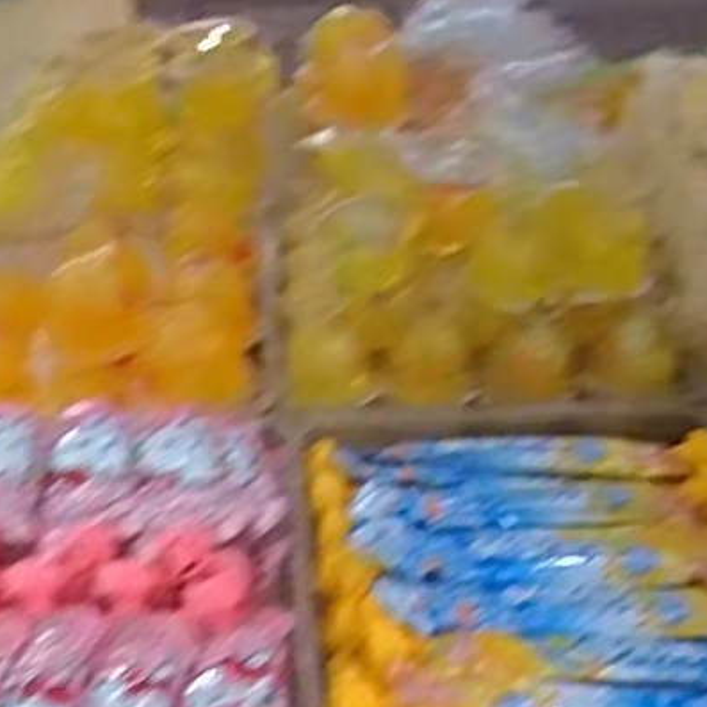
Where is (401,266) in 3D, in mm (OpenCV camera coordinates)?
(31, -57, 823)

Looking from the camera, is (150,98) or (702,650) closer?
(702,650)

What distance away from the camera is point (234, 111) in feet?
3.882

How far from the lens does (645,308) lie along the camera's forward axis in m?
0.873

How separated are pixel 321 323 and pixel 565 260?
0.599 feet

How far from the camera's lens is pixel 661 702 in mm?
634

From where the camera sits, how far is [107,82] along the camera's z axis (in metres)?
1.221

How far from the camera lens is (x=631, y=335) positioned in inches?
34.00

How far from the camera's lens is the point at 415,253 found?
0.824m

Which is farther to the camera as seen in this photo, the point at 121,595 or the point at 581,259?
the point at 581,259

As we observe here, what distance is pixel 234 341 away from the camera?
889 millimetres

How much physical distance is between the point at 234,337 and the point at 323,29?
340 millimetres

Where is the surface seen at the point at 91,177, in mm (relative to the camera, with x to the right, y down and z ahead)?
(-253, -169, 1180)

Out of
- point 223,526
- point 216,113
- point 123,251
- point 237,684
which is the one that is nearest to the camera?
point 237,684

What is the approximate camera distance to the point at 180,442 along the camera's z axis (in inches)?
29.24

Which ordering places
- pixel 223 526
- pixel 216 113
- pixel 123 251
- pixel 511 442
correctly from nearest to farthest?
pixel 223 526 < pixel 511 442 < pixel 123 251 < pixel 216 113

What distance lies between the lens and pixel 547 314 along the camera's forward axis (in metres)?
0.831

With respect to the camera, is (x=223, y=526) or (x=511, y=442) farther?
(x=511, y=442)

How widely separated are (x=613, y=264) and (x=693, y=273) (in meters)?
0.061

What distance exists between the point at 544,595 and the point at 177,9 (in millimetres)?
2334

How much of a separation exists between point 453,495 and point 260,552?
12.6 centimetres

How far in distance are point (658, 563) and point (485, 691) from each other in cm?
16.2

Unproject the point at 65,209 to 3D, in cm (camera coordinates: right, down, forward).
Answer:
(-28.1, -13.9, 118.5)
